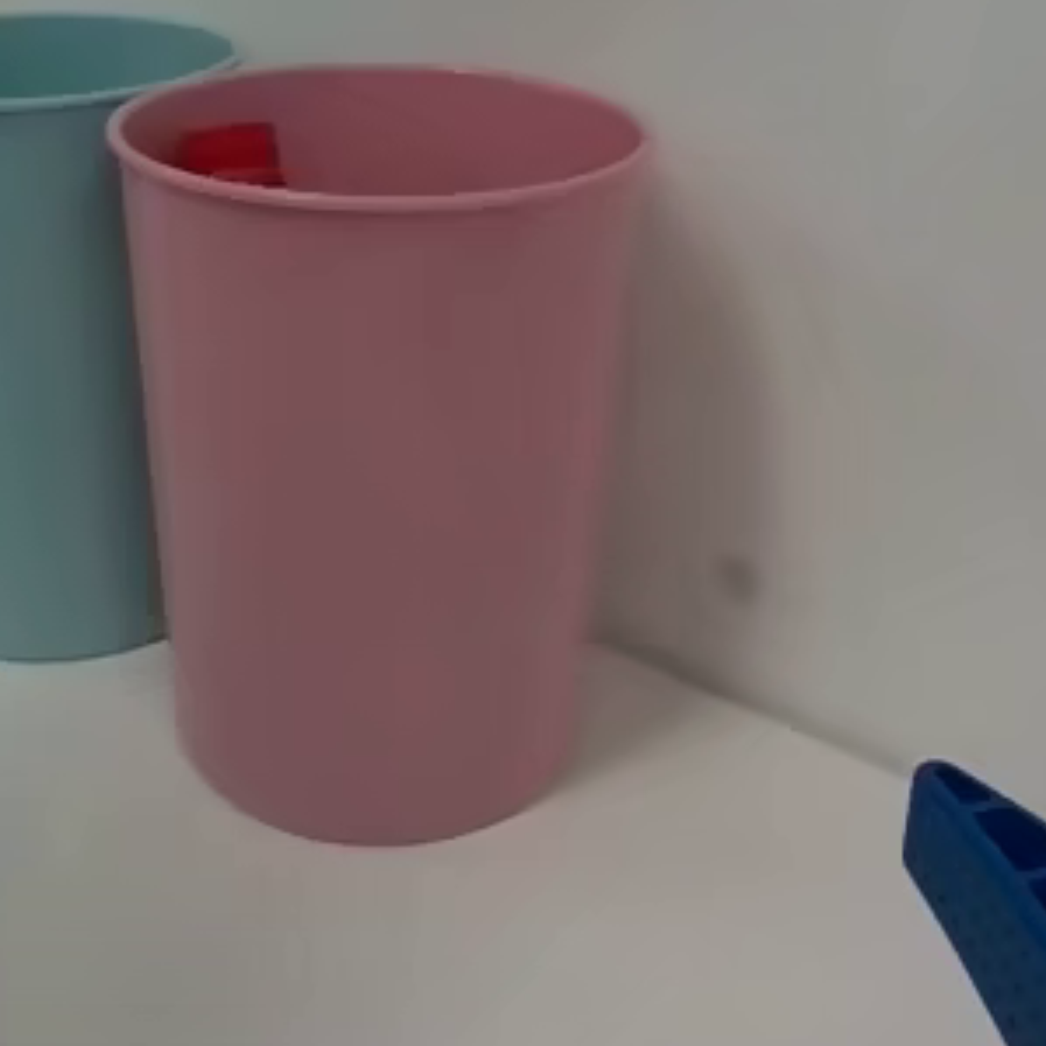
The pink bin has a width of 0.138 m.
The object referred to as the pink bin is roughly 0.262 m long.
